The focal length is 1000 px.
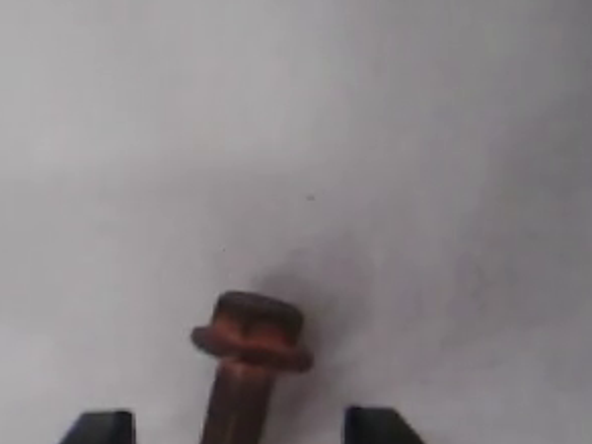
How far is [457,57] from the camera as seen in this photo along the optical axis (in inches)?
6.81

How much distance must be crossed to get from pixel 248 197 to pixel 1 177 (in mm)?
58

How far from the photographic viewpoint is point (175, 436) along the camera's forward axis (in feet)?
0.605

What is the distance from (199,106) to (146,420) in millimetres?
60

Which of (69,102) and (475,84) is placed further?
(69,102)

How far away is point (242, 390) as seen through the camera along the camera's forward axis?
17.2 cm

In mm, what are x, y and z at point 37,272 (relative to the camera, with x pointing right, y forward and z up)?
(-52, 200, -10)

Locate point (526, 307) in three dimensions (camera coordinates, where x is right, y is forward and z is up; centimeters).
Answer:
(3.7, 16.4, -1.4)

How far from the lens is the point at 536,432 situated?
0.161m

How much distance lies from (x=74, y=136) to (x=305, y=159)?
0.051m

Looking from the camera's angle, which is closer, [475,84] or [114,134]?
[475,84]

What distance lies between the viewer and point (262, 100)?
0.186m

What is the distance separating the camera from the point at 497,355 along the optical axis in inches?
6.48

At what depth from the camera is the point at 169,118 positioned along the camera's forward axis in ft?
0.632

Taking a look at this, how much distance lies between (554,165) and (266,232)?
0.168ft

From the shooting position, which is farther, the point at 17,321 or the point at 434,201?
the point at 17,321

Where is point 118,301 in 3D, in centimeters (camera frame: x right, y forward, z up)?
(-3.4, 19.2, -1.5)

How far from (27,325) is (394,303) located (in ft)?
0.250

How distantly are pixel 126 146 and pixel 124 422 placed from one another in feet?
0.313

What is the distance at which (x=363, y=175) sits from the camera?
6.95 inches

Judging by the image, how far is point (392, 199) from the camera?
0.174 m
